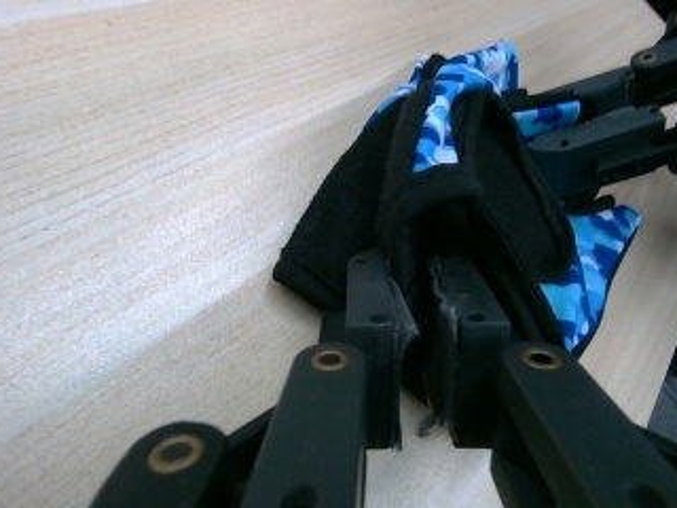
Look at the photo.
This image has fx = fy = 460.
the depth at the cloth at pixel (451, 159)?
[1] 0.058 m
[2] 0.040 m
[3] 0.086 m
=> 3
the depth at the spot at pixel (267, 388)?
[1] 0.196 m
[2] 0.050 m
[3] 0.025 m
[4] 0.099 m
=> 4
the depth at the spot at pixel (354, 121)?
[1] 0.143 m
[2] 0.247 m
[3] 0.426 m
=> 1
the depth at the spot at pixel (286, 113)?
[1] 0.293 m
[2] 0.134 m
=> 2
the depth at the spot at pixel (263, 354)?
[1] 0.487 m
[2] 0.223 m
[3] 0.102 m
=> 3
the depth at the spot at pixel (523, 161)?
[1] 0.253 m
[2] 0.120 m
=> 2
